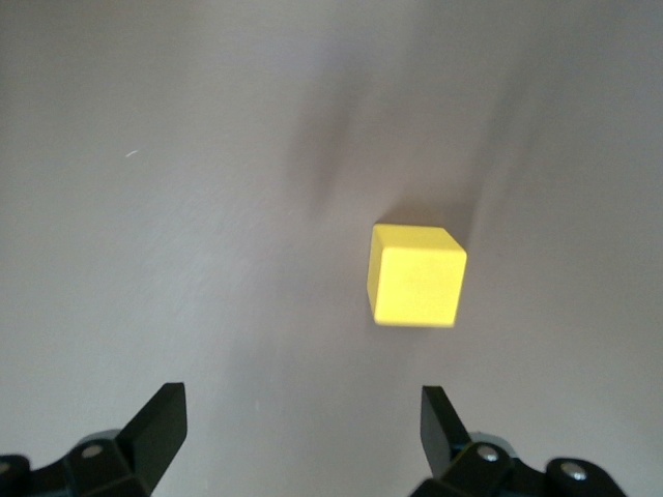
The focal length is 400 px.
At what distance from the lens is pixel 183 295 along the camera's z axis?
286mm

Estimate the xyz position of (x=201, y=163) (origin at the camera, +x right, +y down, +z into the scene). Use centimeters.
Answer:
(-8.4, -5.5, 25.4)

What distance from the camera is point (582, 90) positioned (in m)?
0.246

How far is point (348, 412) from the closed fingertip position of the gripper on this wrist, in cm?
18.1

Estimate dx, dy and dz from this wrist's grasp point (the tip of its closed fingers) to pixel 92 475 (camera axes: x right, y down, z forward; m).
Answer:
(-0.048, -0.005, -0.067)

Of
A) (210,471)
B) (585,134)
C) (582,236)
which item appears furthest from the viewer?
(210,471)

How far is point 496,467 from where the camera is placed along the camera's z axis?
0.325ft

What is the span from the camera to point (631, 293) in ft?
0.978

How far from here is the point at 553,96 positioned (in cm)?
24.7

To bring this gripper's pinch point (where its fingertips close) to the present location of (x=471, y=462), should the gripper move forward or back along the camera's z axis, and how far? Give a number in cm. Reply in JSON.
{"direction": "back", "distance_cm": 6.3}

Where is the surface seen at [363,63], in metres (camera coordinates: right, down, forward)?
(0.017, -0.111, 0.237)

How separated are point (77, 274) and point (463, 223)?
0.271 metres

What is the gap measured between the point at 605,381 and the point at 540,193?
0.178m

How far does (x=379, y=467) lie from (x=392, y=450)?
0.071 feet

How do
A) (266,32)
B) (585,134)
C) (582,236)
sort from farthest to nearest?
(582,236), (585,134), (266,32)

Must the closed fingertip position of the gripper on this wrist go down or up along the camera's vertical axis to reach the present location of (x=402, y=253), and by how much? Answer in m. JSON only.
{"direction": "up", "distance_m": 0.058}

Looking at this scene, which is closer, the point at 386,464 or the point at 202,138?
the point at 202,138

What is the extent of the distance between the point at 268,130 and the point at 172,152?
63 mm

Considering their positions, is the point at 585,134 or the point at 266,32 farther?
the point at 585,134

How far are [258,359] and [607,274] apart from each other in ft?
0.877

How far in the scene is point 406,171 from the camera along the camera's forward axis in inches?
10.27

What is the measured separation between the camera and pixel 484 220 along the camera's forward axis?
0.900 feet

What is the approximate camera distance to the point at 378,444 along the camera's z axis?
34.1 cm

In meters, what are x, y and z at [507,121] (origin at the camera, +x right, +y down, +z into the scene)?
(0.109, -0.081, 0.252)

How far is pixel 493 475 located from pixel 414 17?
0.232m

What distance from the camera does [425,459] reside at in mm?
349

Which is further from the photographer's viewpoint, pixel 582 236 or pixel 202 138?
pixel 582 236
